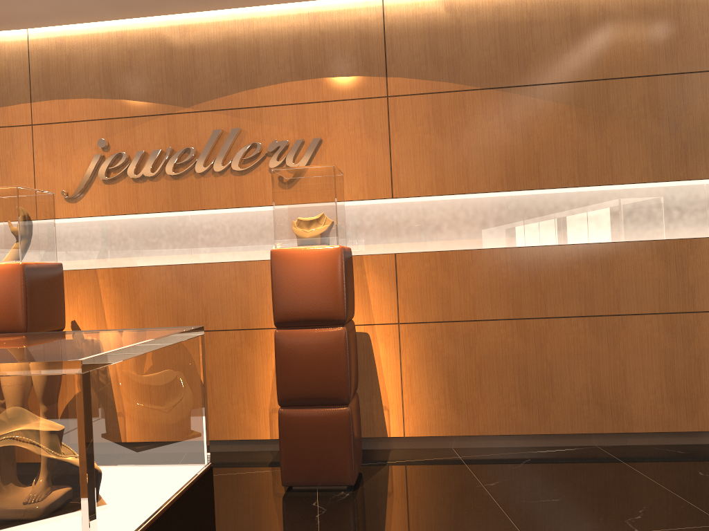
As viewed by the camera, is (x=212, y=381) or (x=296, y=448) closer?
(x=296, y=448)

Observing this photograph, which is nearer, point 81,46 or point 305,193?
point 305,193

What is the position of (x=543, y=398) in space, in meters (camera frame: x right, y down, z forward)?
(1.34, 0.95, 4.38)

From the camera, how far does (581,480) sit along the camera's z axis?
3.72 metres

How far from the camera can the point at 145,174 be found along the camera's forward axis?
4.66m

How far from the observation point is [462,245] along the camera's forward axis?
4.44m

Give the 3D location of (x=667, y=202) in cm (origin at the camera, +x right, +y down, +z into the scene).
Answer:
(219, -44, 428)

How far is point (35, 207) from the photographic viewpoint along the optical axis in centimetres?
416

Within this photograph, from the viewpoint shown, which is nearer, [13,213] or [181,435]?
[181,435]

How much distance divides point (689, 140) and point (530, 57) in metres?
1.25

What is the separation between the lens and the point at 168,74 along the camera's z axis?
468cm

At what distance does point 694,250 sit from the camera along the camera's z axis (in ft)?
14.0

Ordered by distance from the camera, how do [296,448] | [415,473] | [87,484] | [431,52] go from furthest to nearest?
[431,52] → [415,473] → [296,448] → [87,484]

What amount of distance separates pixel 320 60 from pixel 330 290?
187 centimetres

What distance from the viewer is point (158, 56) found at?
4685 millimetres

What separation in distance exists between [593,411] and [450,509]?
5.02ft

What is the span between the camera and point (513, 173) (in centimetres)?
439

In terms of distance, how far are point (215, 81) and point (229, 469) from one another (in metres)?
2.84

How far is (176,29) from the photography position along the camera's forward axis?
4.67 m

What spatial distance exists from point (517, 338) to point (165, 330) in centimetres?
330

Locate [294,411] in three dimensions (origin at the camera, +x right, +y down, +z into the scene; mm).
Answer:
(-367, 892, 3759)

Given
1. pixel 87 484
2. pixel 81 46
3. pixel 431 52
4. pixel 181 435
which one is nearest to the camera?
pixel 87 484

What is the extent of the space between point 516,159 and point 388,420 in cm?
211
